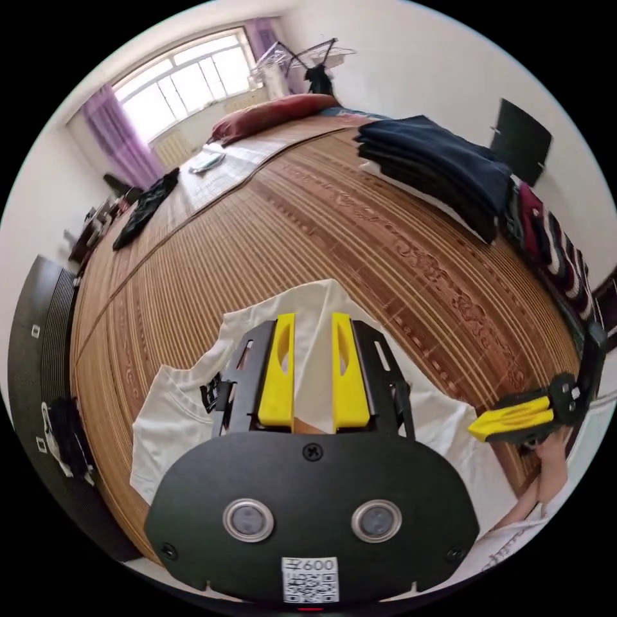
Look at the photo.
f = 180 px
Question: The surface at 179,195 vs the surface at 471,338, which is nearer the lens? Use a full sentence.
Answer: From the camera's viewpoint, the closer of the surface at 179,195 and the surface at 471,338 is the surface at 471,338.

Question: So how far away from us is the surface at 168,382 in this picture? (Unit: mm) A rough figure will do. Use a full sentence.
Answer: The distance from the camera to the surface at 168,382 is 289 millimeters.

Question: If you measured from the camera, would the surface at 225,355 or the surface at 272,421 be closer? Use a full sentence.
Answer: The nearer to the camera, of the surface at 225,355 and the surface at 272,421, is the surface at 272,421.

